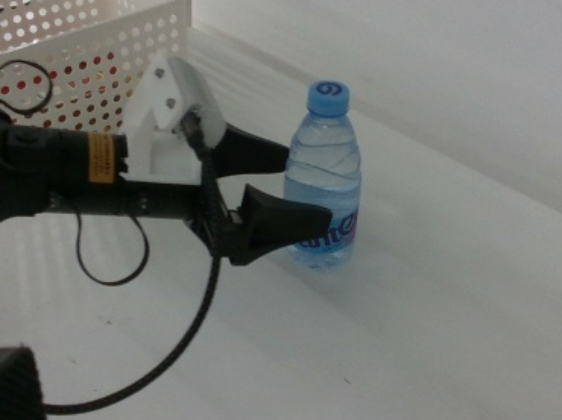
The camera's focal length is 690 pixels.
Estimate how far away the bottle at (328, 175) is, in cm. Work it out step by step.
Actual size ≈ 6.0 cm
Opposite edges: (286, 175), (360, 175)
Apparent size = 360 - 286 = 74 px
Distance from the camera = focal length × actual size / apparent size = 690 × 6.0 / 74 = 55.9 cm
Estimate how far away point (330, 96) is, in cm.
50.7
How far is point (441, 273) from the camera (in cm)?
61.2
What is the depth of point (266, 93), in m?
0.82
